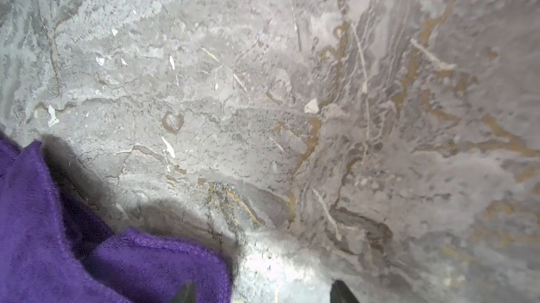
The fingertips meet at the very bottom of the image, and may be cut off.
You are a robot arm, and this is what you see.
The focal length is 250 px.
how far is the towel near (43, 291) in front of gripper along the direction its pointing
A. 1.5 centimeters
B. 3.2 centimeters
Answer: B. 3.2 centimeters
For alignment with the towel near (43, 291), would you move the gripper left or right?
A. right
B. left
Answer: B. left
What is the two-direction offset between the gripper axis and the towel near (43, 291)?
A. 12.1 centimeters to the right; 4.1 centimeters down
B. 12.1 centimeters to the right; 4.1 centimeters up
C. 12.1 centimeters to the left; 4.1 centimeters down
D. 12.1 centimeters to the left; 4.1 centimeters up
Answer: C. 12.1 centimeters to the left; 4.1 centimeters down
